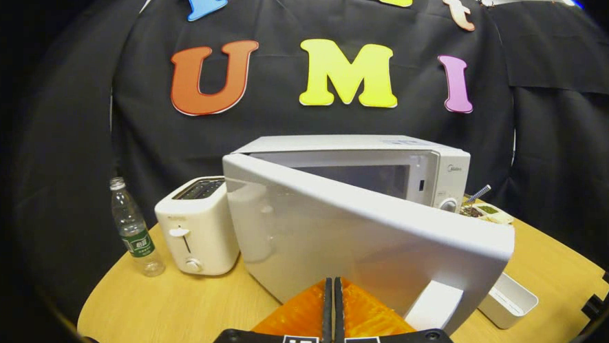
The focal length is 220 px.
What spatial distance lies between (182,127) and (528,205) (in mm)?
1434

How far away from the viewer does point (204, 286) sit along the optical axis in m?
0.308

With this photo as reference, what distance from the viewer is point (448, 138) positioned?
712 mm

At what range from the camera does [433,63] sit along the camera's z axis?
2.153 ft

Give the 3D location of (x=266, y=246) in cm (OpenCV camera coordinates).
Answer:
(-4.6, 9.6, 23.7)

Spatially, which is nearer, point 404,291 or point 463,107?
point 404,291

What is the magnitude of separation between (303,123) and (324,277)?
0.588 m

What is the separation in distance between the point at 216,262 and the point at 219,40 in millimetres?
730

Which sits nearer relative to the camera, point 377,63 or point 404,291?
point 404,291

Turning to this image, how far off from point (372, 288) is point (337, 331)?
66 millimetres

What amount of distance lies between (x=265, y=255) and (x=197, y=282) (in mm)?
196

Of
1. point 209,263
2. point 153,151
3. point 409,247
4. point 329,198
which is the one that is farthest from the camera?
point 153,151

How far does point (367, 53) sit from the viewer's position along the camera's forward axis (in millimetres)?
661

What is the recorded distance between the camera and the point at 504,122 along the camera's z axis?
670 millimetres

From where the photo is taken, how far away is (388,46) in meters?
0.657

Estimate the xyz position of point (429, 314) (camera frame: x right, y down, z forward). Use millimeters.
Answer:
(59, 81, 74)

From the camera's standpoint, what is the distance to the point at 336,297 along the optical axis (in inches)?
4.11

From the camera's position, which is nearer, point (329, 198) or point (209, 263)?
point (329, 198)

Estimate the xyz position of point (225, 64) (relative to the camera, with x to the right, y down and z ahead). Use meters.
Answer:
(-0.270, -0.391, 0.606)

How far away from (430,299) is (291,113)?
665mm

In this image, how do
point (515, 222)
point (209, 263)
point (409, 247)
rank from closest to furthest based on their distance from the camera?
point (409, 247), point (209, 263), point (515, 222)

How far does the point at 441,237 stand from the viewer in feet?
0.289

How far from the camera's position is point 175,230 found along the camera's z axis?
300 mm
